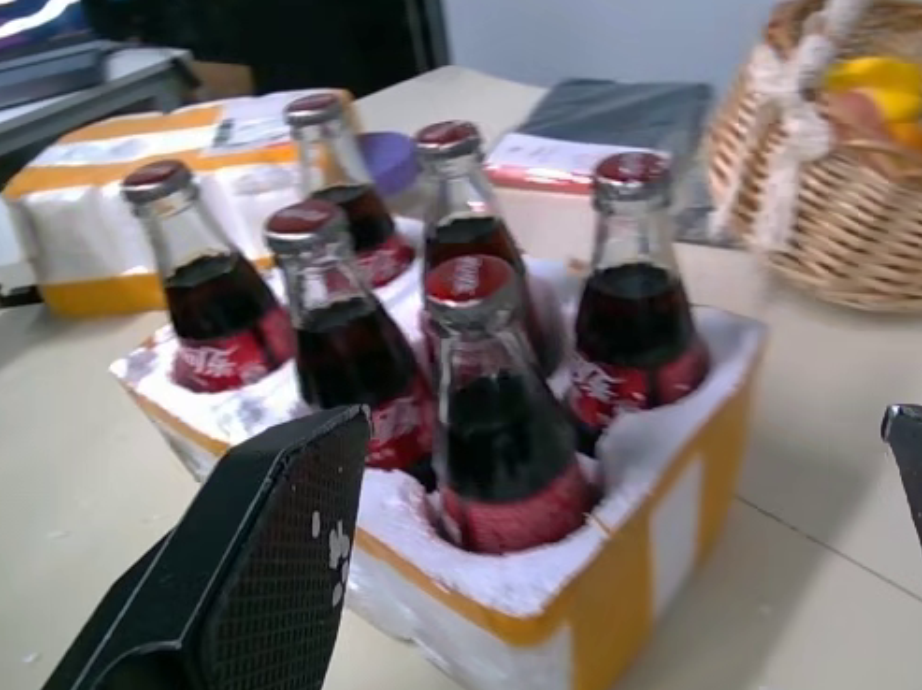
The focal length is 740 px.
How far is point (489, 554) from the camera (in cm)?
23.1
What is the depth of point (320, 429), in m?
0.086
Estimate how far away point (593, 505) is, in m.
0.241
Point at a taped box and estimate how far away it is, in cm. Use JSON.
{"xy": [535, 627], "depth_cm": 21.5}
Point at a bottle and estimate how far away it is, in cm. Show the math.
Location: (232, 326)
Edge pixels: (179, 161), (241, 386)
Span in the image = √((241 − 179)² + (386 − 161)²) = 233 px
Actual span ≈ 9.8 cm
Depth = focal length × actual span ÷ span in the image = 740 × 9.8 ÷ 233 = 31.1 cm
